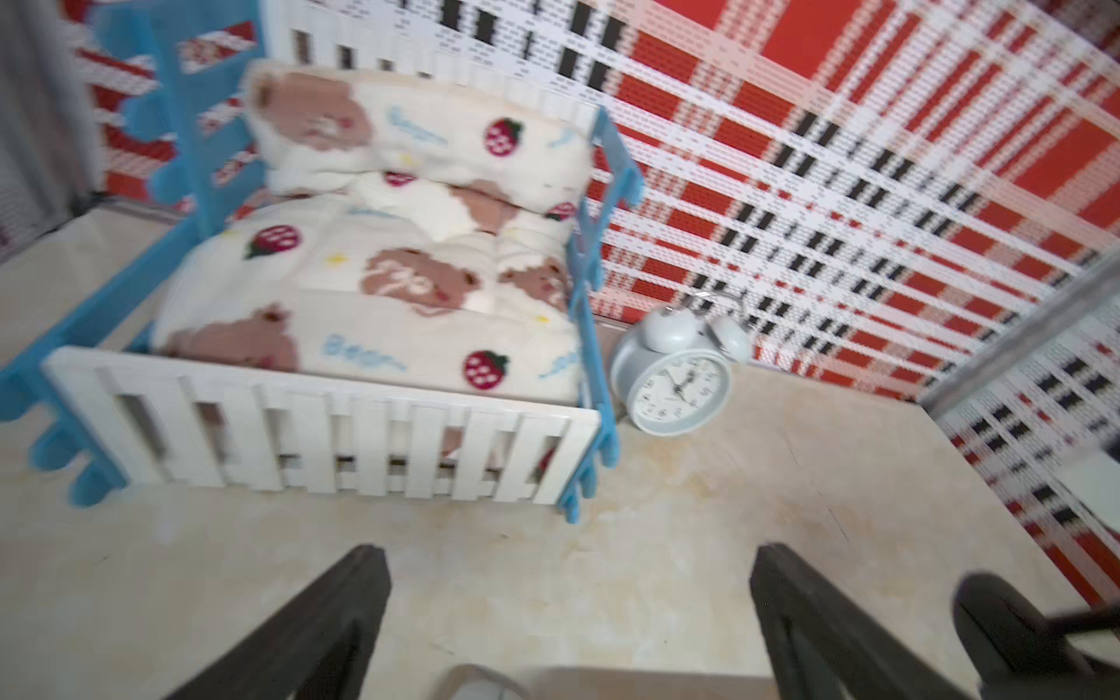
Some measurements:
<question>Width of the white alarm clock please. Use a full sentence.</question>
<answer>The width across the white alarm clock works out to 120 mm.</answer>
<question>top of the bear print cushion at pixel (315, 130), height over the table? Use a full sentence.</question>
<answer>Measured up from the table, the highest point of the bear print cushion at pixel (315, 130) is at 194 mm.</answer>
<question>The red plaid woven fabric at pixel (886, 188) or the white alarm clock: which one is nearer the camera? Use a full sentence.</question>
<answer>Of the red plaid woven fabric at pixel (886, 188) and the white alarm clock, the lower depth value goes to the white alarm clock.</answer>
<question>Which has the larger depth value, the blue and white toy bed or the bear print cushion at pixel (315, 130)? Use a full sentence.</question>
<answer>Of the blue and white toy bed and the bear print cushion at pixel (315, 130), the one with the larger depth is the bear print cushion.</answer>
